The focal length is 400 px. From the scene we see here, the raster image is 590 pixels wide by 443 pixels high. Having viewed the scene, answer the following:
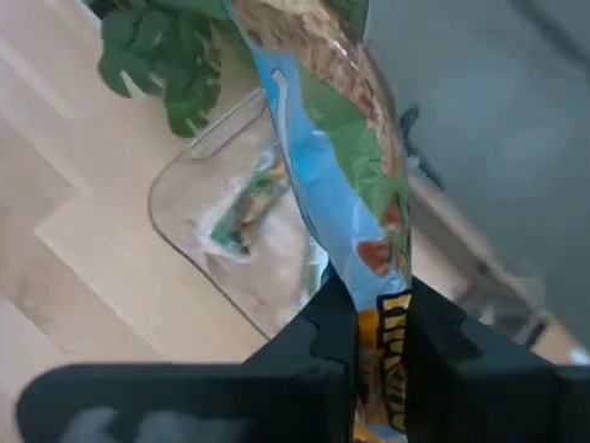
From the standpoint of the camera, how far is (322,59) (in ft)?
0.262

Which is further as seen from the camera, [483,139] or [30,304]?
[483,139]

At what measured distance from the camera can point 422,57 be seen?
1.129 m

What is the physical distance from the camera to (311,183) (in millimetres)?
83

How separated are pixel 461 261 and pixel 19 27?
18.35 inches

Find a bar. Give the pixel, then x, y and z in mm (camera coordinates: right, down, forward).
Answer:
[243,222], at (-43, 1, 346)

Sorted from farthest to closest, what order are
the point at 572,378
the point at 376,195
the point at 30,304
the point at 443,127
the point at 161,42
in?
the point at 443,127 → the point at 30,304 → the point at 161,42 → the point at 376,195 → the point at 572,378

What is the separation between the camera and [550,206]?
46.05 inches

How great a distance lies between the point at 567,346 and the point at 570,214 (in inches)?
39.20

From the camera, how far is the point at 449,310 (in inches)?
2.94

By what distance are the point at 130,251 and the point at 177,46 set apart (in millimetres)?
174

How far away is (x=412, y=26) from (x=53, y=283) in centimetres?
113.2

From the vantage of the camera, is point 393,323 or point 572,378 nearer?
point 572,378

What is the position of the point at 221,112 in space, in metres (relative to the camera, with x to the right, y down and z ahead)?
(-0.059, -0.090, 0.335)

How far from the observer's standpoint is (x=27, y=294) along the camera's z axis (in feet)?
1.120

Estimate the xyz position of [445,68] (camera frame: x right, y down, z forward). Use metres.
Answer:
(0.451, -0.458, 1.153)

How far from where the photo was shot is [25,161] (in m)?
0.359

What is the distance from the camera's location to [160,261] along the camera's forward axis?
35.9 cm
